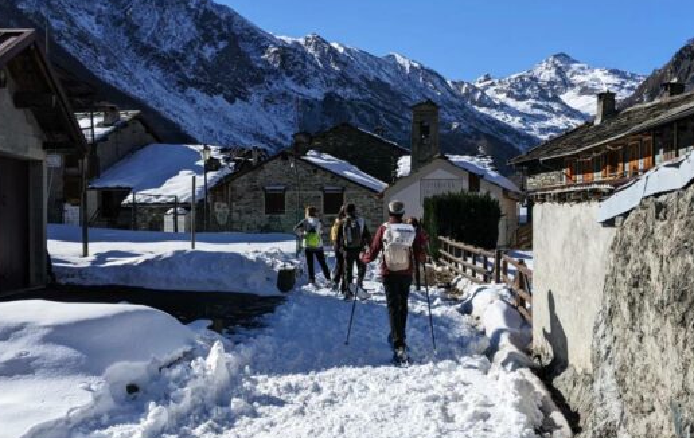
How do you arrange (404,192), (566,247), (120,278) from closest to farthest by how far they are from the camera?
(566,247)
(120,278)
(404,192)

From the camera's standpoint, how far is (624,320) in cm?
375

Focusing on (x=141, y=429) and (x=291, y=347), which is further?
(x=291, y=347)

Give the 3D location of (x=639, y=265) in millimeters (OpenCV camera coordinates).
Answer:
(1696, 269, 3552)

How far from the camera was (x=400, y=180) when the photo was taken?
33007 millimetres

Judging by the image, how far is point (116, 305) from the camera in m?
6.32

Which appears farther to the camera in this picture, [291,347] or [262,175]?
[262,175]

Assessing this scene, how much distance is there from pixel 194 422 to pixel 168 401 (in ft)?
1.19

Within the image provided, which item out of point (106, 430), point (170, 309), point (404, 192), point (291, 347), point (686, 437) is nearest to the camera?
point (686, 437)

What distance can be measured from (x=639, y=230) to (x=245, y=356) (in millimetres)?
4342

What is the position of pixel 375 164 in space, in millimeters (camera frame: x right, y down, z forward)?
(2094, -3916, 44753)

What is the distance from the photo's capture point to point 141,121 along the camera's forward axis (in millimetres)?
43749

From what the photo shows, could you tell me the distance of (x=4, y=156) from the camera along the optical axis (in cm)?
1012

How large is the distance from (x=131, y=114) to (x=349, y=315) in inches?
1465

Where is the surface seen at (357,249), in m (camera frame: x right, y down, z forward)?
(0.18, 0.53, 10.75)

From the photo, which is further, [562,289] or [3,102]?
[3,102]

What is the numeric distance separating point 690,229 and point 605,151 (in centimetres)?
2439

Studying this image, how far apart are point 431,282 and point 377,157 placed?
1200 inches

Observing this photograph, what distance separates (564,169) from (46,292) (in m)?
26.4

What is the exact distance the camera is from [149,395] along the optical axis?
515cm

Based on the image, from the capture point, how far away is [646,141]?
2152cm

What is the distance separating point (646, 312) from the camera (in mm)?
3370

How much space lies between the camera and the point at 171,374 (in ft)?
18.2
